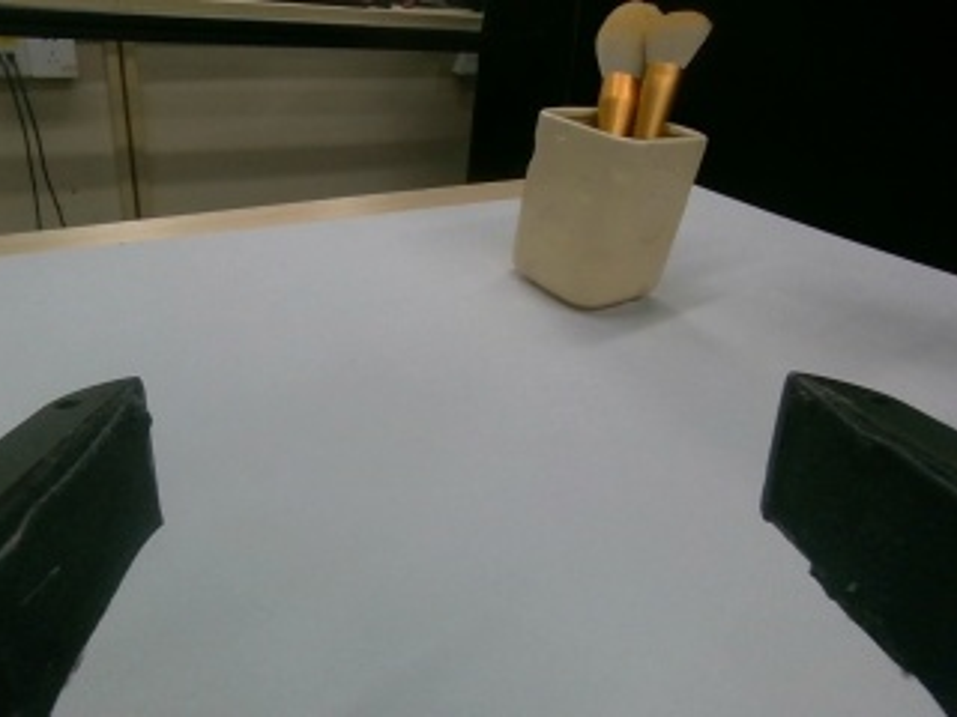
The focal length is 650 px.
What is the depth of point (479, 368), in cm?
34.3
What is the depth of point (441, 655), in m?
0.199
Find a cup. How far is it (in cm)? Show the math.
Position in the image: (605, 207)
Endpoints: (583, 304), (620, 138)
Size in pixels = √((620 − 583)² + (304 − 138)²) = 170 px
Physical size ≈ 10.1 cm
Distance = focal length × physical size / size in pixels = 650 × 10.1 / 170 = 38.6 cm
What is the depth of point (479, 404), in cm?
31.6
